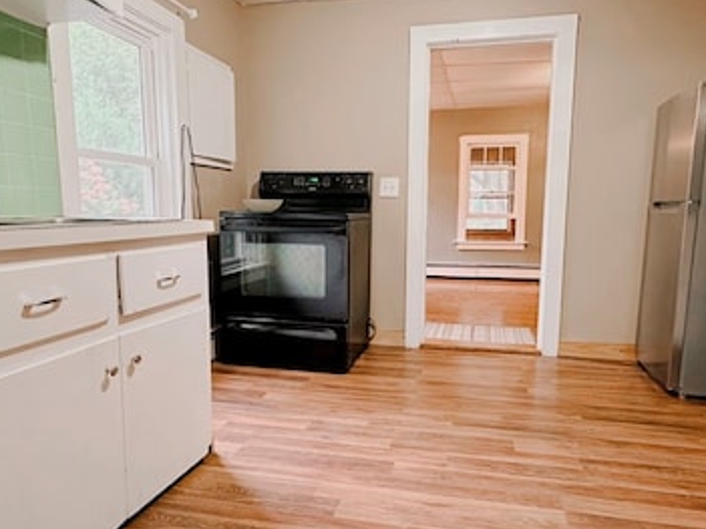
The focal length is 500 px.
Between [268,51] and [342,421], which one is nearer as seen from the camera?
[342,421]

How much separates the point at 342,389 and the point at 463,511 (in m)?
1.11

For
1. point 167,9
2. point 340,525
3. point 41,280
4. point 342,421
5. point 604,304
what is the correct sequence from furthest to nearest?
point 604,304 → point 167,9 → point 342,421 → point 340,525 → point 41,280

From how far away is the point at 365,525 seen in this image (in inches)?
53.8

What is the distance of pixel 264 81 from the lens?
332 cm

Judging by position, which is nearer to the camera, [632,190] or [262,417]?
[262,417]

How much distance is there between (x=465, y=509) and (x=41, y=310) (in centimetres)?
123

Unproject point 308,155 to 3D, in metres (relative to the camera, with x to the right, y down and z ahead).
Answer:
(-0.28, -0.70, 3.29)

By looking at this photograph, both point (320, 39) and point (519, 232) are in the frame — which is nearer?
point (320, 39)

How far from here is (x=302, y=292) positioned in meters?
2.71

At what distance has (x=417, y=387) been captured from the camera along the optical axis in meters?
2.51

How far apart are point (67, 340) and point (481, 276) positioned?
236 inches

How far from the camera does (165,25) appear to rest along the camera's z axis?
8.10 ft

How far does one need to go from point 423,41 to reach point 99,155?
195 centimetres

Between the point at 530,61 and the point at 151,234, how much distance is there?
4.05m

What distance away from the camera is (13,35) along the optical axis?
165cm

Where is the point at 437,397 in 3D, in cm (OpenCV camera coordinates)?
(41, 64, 237)

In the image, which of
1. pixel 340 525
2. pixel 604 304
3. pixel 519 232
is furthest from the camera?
pixel 519 232

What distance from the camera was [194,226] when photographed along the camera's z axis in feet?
5.16

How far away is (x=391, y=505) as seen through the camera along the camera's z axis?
1465 millimetres

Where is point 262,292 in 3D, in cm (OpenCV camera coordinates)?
(-50, 16, 276)

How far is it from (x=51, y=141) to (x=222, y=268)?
45.7 inches

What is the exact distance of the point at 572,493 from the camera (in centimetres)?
152
